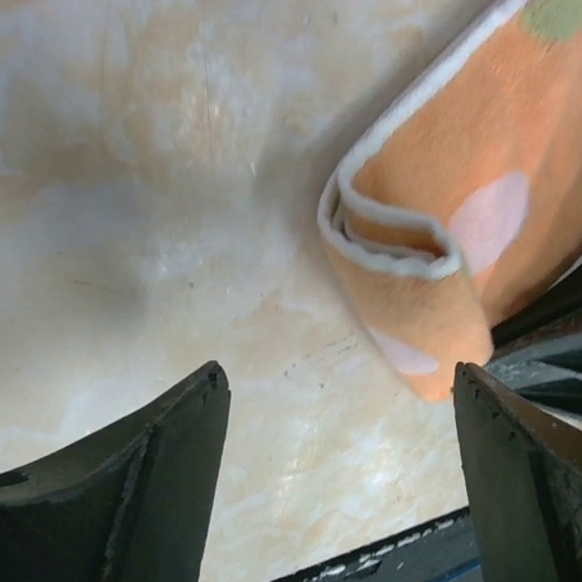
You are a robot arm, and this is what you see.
Input: Measure the gap from the fingertips to the orange towel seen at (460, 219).
A: 57 millimetres
B: 126 millimetres
C: 85 millimetres
D: 38 millimetres
Output: C
